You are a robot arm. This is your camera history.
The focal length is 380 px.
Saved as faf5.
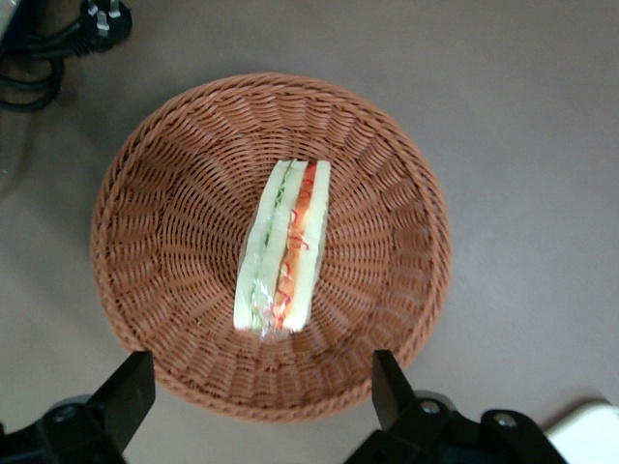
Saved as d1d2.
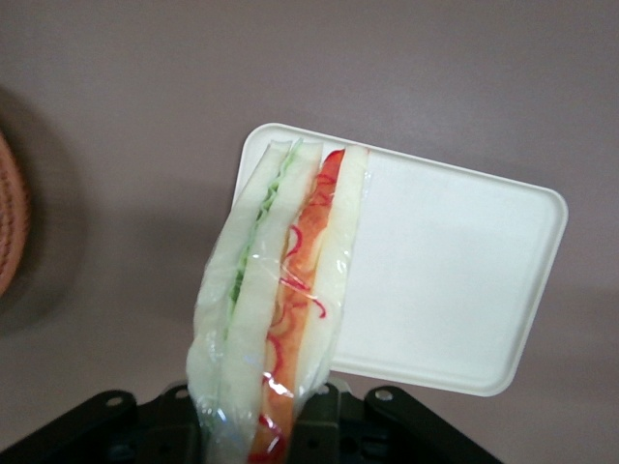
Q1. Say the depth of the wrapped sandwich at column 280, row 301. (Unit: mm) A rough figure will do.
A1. 137 mm

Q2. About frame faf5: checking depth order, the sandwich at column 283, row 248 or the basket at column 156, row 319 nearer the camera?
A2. The sandwich

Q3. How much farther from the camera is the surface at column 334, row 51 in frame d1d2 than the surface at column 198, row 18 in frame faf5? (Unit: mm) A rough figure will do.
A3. 81 mm

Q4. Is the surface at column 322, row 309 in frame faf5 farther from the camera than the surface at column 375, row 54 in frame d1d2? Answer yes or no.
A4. No

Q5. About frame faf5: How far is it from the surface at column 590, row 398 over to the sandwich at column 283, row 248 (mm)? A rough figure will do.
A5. 372 mm

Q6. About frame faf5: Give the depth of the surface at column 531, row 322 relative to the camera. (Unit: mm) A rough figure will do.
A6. 374 mm

